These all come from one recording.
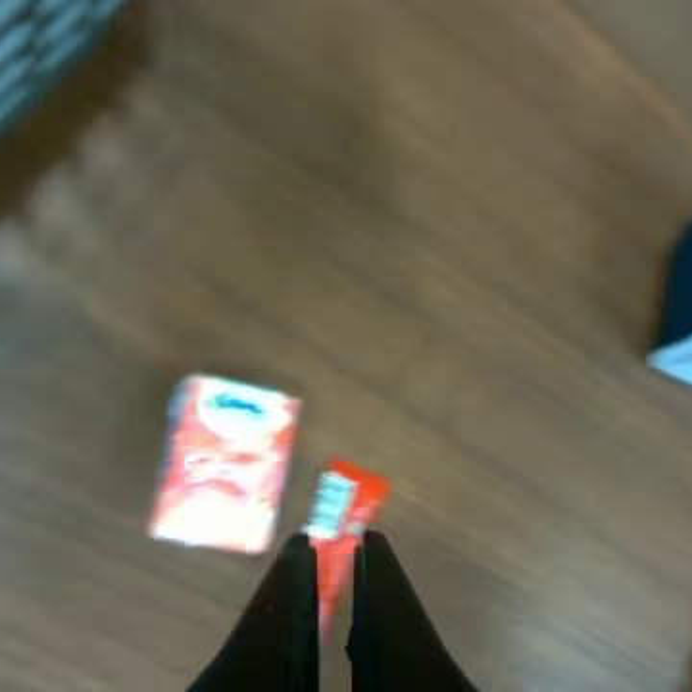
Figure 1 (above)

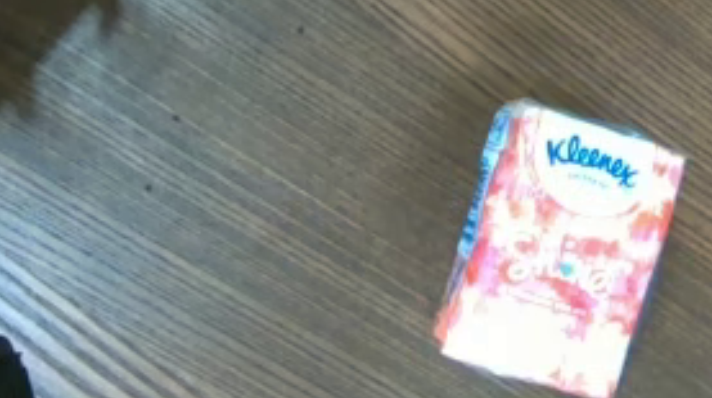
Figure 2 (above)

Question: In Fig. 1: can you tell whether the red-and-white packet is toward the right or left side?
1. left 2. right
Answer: 1

